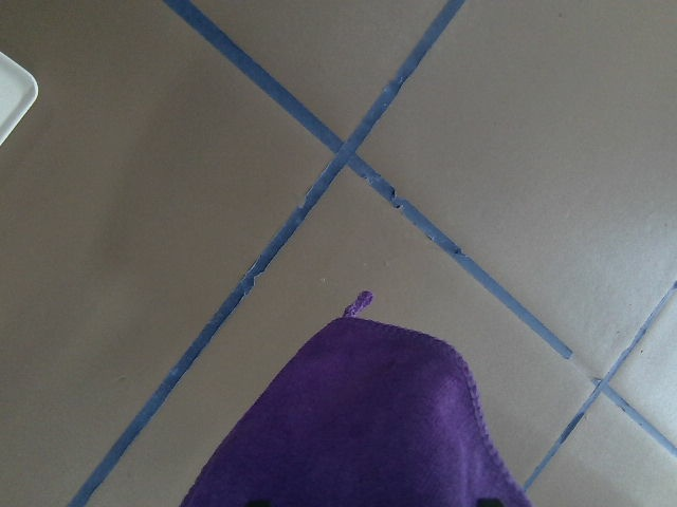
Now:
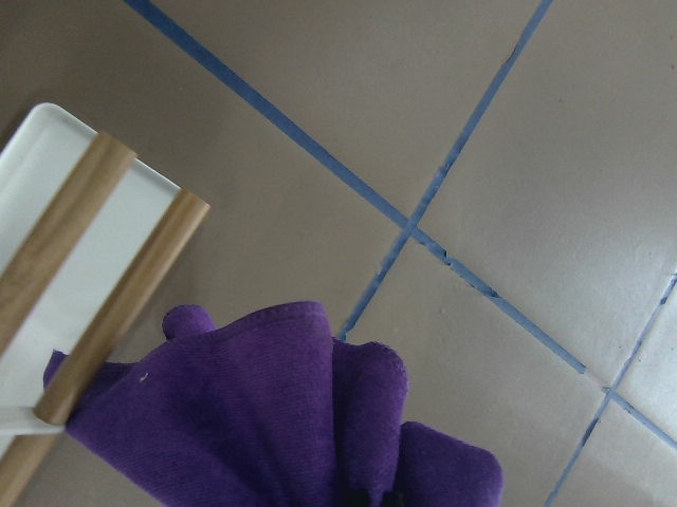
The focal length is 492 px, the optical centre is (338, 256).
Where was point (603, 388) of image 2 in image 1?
[593, 378]
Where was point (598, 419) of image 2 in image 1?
[583, 414]
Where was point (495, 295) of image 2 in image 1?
[459, 252]
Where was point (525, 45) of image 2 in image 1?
out of view
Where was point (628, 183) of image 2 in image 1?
[645, 133]
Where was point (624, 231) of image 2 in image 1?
[635, 193]
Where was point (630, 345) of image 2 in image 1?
[632, 332]
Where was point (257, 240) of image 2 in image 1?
[130, 144]
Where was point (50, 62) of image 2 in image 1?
out of view
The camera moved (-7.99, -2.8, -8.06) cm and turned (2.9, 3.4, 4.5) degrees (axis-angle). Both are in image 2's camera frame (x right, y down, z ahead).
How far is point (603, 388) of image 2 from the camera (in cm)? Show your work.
In image 1: (593, 378)
Lens distortion: small
With the camera's turn undone = (593, 378) rotated by (-2.9, -3.4, -4.5) degrees = (569, 382)
Shift in x = 569 - 603 = -34 px
Pixels from centre = 569 - 338 = 231 px
Depth = (focal length * move right - pixels from centre * move ahead) / shift = (492 * (-7.99) - 231 * (-8.06)) / (-34) = (-3931.08 - (-1861.86)) / (-34) = -2069.22 / (-34) = 60.9 cm
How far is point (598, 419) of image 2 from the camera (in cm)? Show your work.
In image 1: (583, 414)
Lens distortion: small
With the camera's turn undone = (583, 414) rotated by (-2.9, -3.4, -4.5) degrees = (564, 419)
Shift in x = 564 - 598 = -34 px
Pixels from centre = 564 - 338 = 226 px
Depth = (focal length * move right - pixels from centre * move ahead) / shift = (492 * (-7.99) - 226 * (-8.06)) / (-34) = (-3931.08 - (-1821.56)) / (-34) = -2109.52 / (-34) = 62.0 cm
